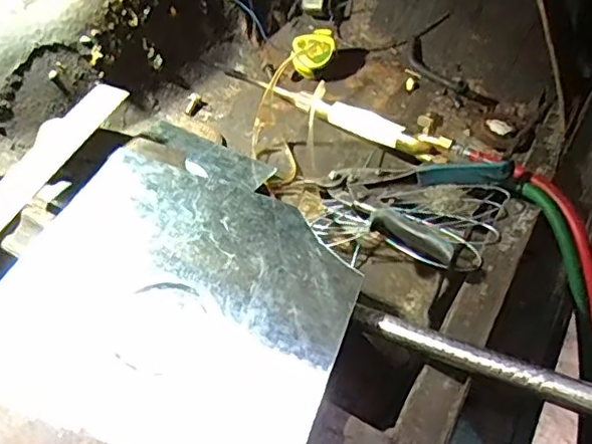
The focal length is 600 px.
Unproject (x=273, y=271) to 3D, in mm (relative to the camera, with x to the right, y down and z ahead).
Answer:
(-19, 43, 514)

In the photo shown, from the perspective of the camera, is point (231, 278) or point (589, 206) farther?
point (589, 206)

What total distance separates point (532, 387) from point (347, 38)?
2.286ft

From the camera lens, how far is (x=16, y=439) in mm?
397

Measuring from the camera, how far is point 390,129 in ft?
2.416

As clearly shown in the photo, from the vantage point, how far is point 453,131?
0.833 meters

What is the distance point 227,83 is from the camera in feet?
2.828

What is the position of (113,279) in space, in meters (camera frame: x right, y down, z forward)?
(-0.152, 0.048, 0.499)

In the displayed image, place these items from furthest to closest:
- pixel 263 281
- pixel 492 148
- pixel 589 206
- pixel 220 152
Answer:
pixel 492 148 → pixel 220 152 → pixel 589 206 → pixel 263 281

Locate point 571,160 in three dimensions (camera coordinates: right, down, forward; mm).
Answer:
(305, -68, 663)

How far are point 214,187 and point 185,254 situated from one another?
0.085m

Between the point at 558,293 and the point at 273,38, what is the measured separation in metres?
0.587

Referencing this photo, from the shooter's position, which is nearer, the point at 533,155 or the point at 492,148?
the point at 533,155

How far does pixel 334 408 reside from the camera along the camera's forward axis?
449 millimetres

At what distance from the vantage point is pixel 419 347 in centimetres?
48.2

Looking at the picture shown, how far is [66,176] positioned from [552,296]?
1.618ft

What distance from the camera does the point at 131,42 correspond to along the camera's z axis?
0.739 m

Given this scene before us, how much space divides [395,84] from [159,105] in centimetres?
34.4

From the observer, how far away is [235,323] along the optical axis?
0.482 m

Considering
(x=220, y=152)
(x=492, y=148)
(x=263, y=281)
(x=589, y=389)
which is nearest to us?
(x=589, y=389)

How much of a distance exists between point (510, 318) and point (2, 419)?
41.0cm

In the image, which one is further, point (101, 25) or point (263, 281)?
point (101, 25)

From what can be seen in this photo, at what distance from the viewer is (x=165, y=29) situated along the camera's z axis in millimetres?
782
